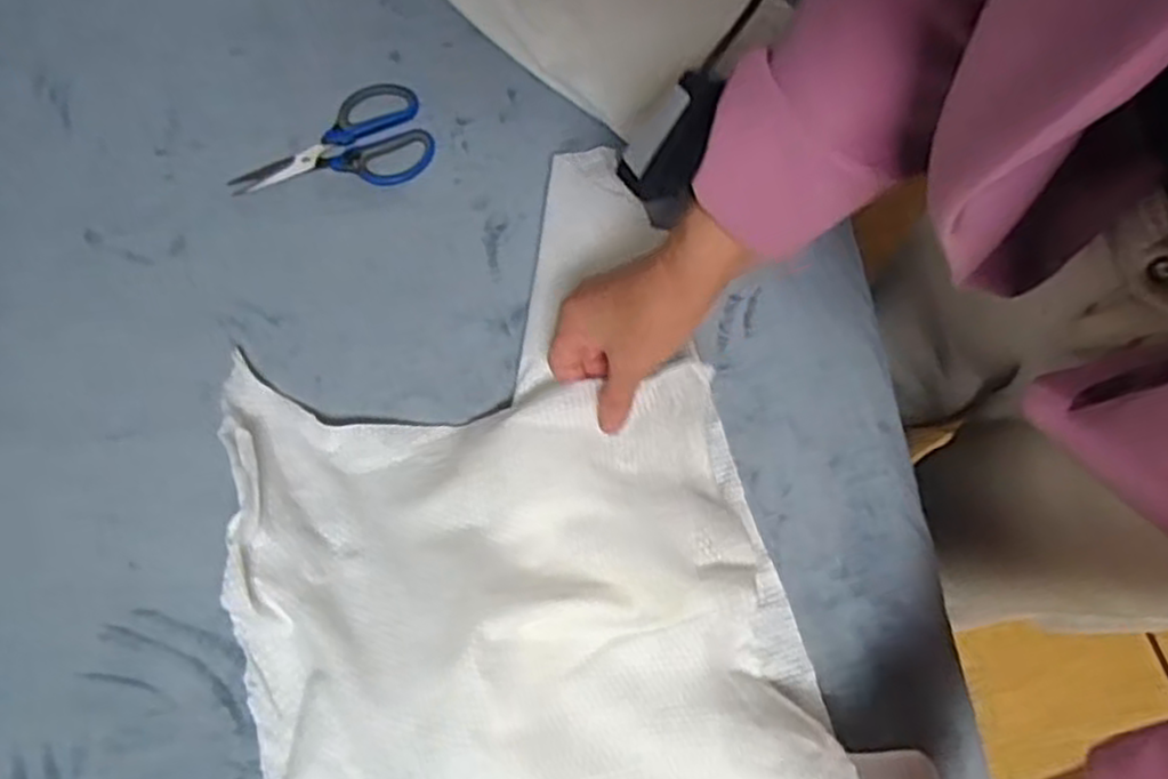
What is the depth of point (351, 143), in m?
0.623
